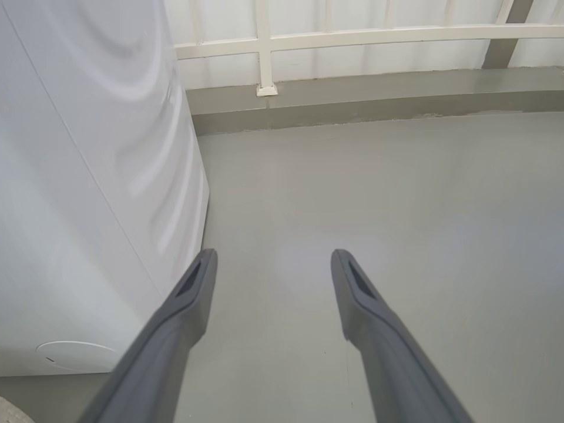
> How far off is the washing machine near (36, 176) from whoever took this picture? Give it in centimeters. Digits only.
16.9
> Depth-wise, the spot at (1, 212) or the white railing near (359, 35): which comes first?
spot at (1, 212)
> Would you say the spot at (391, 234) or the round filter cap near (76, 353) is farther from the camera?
spot at (391, 234)
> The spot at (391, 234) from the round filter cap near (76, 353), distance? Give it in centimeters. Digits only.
53.9
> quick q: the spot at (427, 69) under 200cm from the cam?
yes
